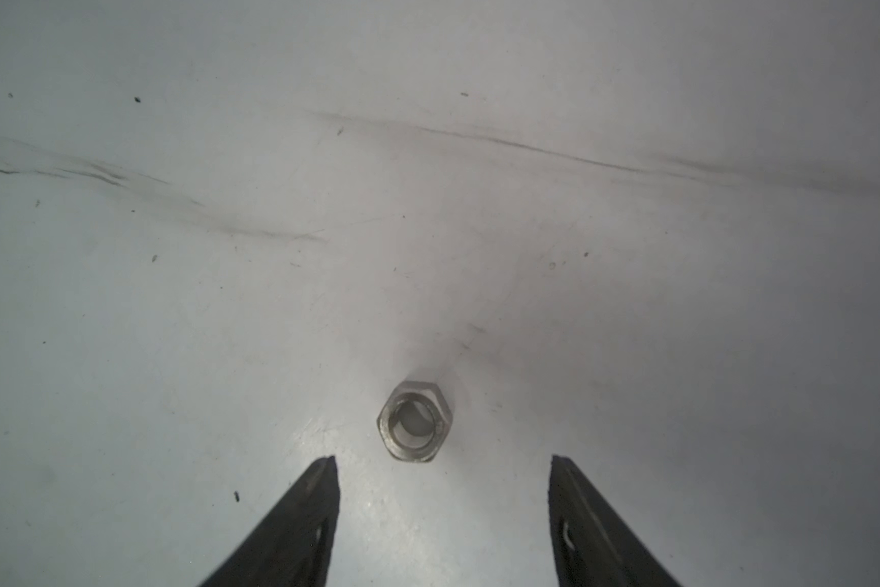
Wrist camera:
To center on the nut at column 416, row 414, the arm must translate left.
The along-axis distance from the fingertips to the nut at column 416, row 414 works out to 3 cm.
